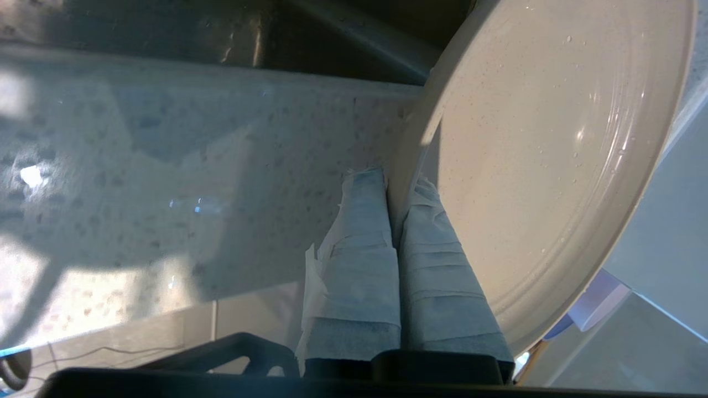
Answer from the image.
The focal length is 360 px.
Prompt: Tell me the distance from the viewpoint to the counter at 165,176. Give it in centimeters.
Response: Maybe 13.1 cm.

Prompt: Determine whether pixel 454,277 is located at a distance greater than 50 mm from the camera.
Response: Yes.

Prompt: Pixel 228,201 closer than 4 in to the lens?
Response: No.

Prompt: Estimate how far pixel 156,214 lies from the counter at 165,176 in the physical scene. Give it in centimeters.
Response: roughly 1.6 cm

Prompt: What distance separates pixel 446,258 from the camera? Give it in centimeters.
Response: The camera is 9.9 cm from pixel 446,258.

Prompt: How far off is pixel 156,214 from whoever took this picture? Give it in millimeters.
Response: Estimated at 135 mm.

